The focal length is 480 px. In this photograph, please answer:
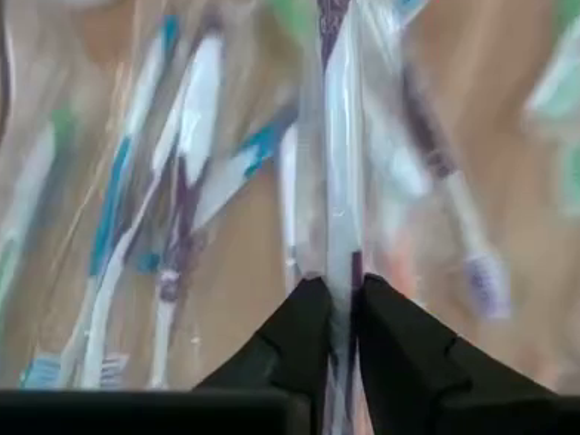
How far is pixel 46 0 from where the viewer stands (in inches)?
8.46

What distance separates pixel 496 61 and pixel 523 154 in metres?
0.04

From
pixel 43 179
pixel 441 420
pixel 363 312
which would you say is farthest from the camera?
pixel 43 179

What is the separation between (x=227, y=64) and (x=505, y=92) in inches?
4.92

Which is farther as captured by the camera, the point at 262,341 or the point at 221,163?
the point at 221,163

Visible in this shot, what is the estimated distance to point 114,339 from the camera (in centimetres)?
19.8

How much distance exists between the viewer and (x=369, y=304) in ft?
0.29

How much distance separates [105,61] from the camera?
0.692 feet

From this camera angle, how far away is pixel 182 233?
0.655 feet

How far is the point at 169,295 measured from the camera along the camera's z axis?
0.20 metres

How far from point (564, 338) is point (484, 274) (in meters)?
0.05

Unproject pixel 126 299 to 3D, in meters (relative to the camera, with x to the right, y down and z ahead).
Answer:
(-0.067, 0.034, 0.198)

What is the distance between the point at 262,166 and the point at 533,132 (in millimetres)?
123

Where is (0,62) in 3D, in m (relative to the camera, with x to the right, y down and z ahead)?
(-0.128, -0.068, 0.212)

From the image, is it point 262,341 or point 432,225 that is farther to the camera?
point 432,225

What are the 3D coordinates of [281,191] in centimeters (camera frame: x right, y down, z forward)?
(-0.3, -1.1, 20.8)

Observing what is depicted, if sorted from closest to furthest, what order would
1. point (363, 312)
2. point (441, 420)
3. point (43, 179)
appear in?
point (441, 420), point (363, 312), point (43, 179)

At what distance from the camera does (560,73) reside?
21.6 centimetres

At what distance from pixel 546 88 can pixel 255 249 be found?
5.93 inches

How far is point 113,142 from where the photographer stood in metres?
0.20

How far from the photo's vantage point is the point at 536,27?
0.714ft

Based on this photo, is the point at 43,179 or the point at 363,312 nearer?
the point at 363,312

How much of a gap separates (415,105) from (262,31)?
2.90 inches
